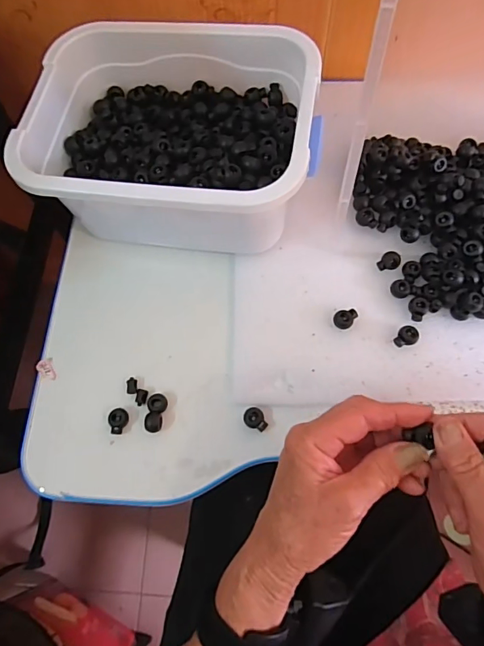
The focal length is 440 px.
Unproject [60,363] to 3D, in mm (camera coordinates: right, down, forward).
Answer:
(-173, 38, 422)

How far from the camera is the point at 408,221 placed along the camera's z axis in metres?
0.428

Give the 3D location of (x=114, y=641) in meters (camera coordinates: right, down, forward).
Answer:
(-0.235, 0.584, 0.835)

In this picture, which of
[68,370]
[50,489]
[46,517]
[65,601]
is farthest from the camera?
[46,517]

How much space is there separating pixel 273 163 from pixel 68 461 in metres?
0.314

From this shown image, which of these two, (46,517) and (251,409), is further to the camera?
(46,517)

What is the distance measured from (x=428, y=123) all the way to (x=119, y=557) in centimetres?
97.8

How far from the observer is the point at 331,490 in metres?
0.274

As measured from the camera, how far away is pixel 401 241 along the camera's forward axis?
0.431m

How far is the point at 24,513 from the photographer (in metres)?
1.076

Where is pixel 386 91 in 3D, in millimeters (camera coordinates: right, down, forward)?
(144, -230, 427)

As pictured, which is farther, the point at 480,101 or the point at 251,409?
the point at 480,101

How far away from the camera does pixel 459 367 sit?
1.298ft

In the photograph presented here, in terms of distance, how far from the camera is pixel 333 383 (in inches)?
15.64

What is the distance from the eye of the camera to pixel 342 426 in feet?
0.944

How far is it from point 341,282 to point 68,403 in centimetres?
28.0

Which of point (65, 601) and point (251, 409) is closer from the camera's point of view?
point (251, 409)

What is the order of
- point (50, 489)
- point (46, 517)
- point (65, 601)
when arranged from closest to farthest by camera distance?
point (50, 489)
point (65, 601)
point (46, 517)

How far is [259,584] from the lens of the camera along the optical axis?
0.923ft

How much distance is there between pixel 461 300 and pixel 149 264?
0.999ft

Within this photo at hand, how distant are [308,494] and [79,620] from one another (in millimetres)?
788

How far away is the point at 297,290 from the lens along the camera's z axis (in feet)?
1.402

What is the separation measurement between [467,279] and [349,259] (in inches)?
4.23
